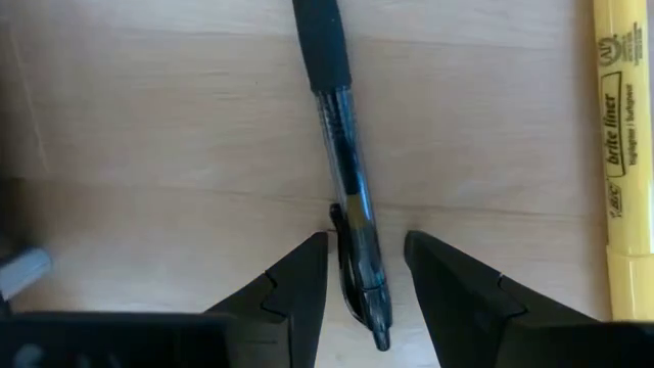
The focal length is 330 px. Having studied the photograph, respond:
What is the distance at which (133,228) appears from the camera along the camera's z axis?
0.103 m

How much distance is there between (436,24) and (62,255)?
0.436 ft

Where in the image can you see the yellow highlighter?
(623, 153)

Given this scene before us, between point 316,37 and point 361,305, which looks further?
point 361,305

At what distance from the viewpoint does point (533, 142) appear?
0.083 m

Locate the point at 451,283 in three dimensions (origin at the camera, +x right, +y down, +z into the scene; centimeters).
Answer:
(2.7, 2.2, 7.5)

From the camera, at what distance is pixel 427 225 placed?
0.306ft

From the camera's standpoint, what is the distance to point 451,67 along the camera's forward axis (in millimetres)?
79

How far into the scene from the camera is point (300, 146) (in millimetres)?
88

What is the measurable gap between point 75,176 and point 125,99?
31 mm

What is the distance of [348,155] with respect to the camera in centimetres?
8.5

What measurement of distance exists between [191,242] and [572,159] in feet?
0.361

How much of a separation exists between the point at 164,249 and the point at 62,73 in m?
0.057

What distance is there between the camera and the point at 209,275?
0.106 m

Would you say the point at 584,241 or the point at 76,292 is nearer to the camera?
the point at 584,241

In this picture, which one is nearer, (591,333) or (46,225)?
(591,333)

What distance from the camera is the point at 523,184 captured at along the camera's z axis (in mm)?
87

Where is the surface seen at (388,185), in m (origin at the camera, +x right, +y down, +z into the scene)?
(0.016, -0.001, 0.090)
